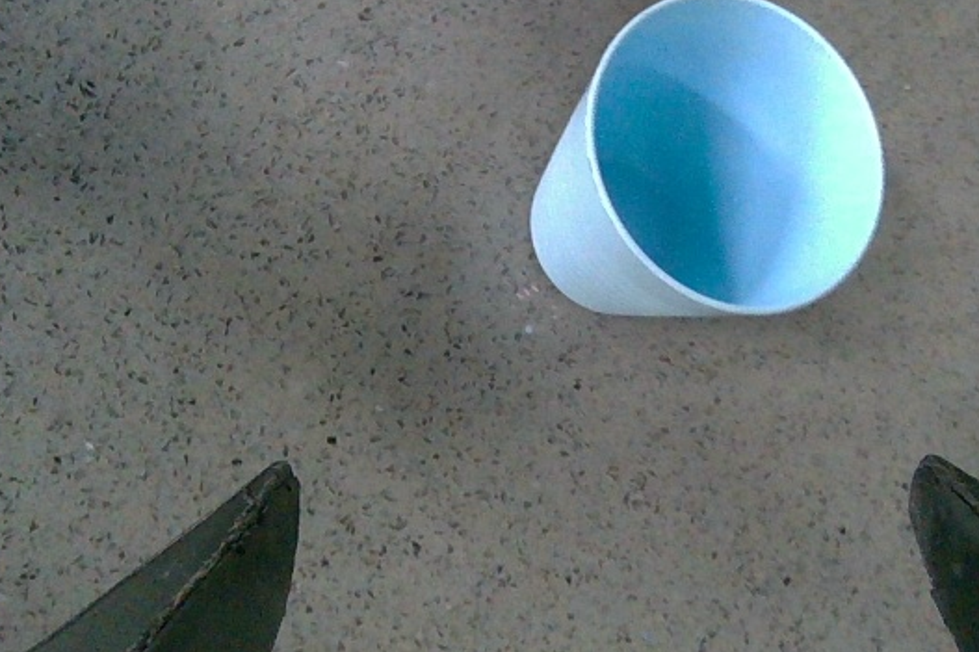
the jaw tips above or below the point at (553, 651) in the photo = above
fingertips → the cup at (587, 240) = 8.7cm
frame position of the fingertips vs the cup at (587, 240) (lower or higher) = lower
